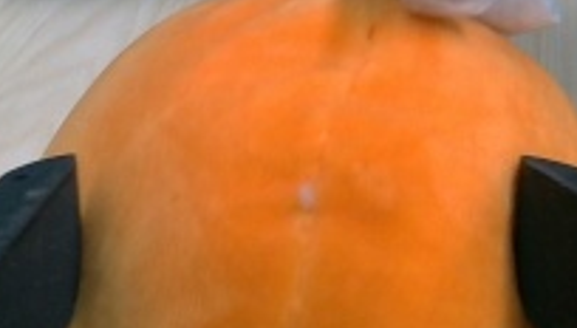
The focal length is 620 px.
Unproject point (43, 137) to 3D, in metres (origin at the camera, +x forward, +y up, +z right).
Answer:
(0.222, 0.010, -0.091)

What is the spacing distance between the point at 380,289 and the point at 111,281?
3.8 centimetres

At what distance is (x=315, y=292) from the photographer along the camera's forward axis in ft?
0.26

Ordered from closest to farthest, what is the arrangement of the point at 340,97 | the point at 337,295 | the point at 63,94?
the point at 337,295 < the point at 340,97 < the point at 63,94

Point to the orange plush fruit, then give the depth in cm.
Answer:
[306,267], 8.0 cm

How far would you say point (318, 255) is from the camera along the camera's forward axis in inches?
3.17

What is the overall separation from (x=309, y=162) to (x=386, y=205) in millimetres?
12

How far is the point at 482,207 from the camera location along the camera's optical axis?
0.09 meters

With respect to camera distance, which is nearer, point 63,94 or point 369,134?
point 369,134

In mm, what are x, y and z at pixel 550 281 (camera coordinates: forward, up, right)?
(86, -16, 35)

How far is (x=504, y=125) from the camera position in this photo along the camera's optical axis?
0.335 ft

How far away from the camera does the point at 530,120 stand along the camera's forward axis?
0.351 feet

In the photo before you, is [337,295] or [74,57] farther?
[74,57]

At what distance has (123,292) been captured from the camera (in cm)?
8.5

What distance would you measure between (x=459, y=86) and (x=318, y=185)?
0.131 feet

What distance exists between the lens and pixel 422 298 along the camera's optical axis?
0.269 feet

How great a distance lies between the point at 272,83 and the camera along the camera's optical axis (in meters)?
0.10

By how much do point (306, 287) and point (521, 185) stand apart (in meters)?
0.04
